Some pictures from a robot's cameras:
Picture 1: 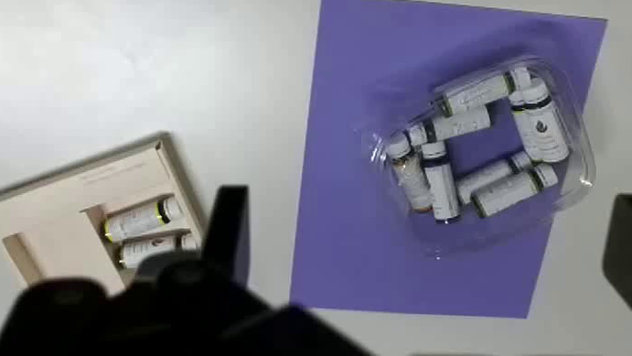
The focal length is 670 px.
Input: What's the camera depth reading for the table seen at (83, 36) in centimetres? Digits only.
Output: 58.0
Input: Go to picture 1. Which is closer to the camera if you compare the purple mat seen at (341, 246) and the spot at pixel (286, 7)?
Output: spot at pixel (286, 7)
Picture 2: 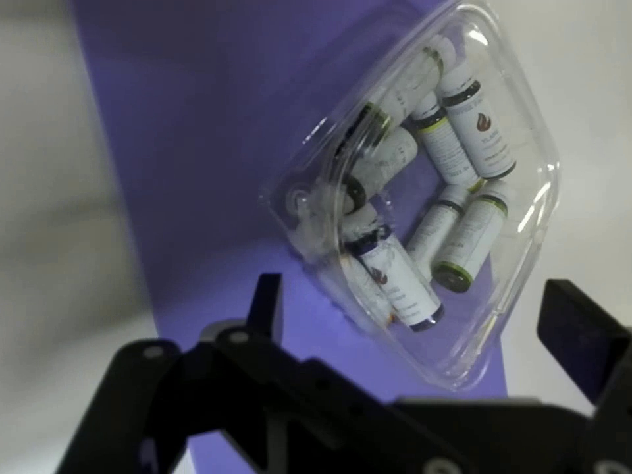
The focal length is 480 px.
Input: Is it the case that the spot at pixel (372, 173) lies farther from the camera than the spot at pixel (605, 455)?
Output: Yes.
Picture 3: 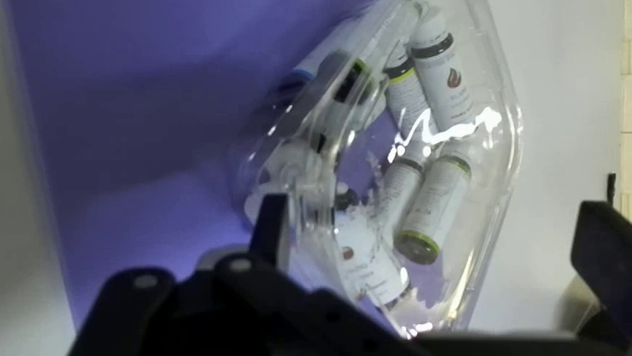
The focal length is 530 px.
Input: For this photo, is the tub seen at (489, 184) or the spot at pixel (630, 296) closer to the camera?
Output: spot at pixel (630, 296)
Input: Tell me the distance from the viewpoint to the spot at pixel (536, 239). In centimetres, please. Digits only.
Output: 57.4
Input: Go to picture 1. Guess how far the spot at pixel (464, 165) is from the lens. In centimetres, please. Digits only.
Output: 65.3
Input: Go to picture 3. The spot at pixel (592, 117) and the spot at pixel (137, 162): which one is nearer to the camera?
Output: spot at pixel (137, 162)
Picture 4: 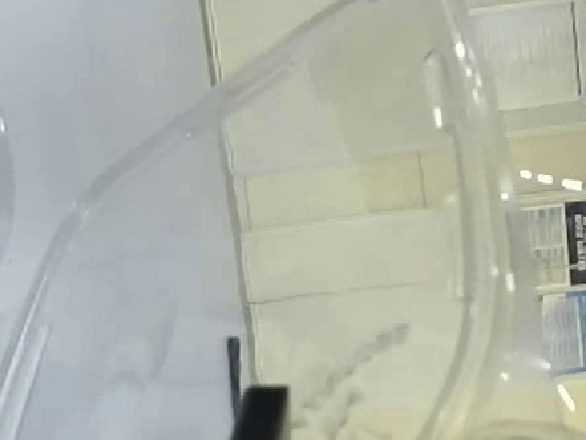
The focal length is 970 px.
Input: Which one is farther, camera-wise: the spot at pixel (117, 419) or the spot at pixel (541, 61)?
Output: spot at pixel (541, 61)
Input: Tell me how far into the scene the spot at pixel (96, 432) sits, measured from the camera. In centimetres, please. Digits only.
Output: 52.9
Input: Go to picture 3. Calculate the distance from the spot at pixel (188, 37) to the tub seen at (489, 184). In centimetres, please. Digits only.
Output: 19.7
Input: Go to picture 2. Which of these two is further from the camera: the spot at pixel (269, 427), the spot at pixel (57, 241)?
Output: spot at pixel (57, 241)
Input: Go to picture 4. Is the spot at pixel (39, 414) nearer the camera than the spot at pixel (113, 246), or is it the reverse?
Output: spot at pixel (39, 414)
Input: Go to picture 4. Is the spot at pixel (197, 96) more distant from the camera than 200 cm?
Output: No.
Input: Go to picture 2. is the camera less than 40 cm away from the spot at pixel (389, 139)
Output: Yes.
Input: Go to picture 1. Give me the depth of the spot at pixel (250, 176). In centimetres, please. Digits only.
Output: 64.9
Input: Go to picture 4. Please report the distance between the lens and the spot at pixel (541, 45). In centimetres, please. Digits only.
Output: 472.9
